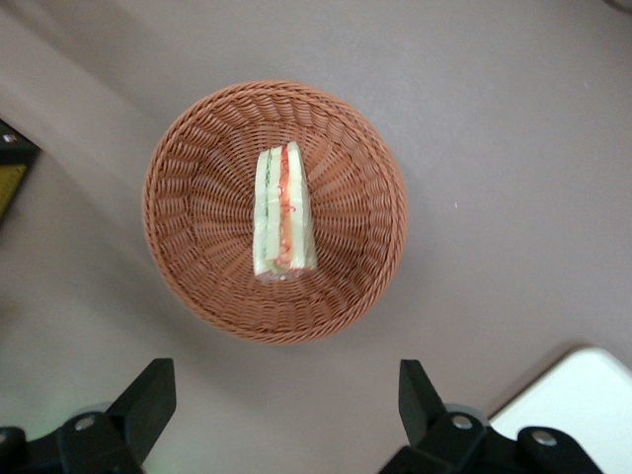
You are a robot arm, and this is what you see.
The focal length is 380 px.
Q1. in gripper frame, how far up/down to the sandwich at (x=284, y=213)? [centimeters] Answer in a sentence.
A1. In gripper coordinates, the vertical correction needed to align with the sandwich at (x=284, y=213) is 4.4cm up.

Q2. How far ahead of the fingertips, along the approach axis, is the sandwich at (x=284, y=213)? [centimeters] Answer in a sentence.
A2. The axial distance from the jaws to the sandwich at (x=284, y=213) is 21.7cm.

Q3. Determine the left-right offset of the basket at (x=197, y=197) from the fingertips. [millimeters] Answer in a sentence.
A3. The left/right gap between the gripper fingers and the basket at (x=197, y=197) measures 132mm to the left.

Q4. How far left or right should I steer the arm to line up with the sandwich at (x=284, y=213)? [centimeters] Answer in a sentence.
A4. Taken left-right from the claw, the sandwich at (x=284, y=213) is located 1.9cm to the left.

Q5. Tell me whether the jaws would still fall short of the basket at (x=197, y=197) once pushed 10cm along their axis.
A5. yes

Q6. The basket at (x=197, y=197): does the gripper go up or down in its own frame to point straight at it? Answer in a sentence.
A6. In the gripper's own frame, pointing straight at the basket at (x=197, y=197) requires the gripper to move up.

